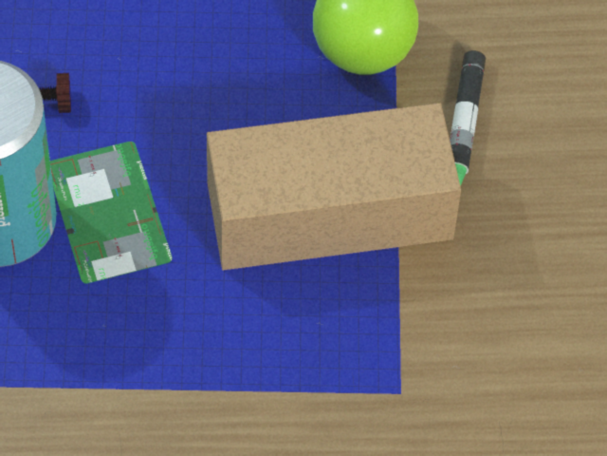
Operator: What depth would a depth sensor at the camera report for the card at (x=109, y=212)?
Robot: 1.41 m
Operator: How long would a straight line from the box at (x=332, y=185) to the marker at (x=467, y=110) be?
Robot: 0.12 m
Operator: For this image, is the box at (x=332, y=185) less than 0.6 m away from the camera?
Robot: no
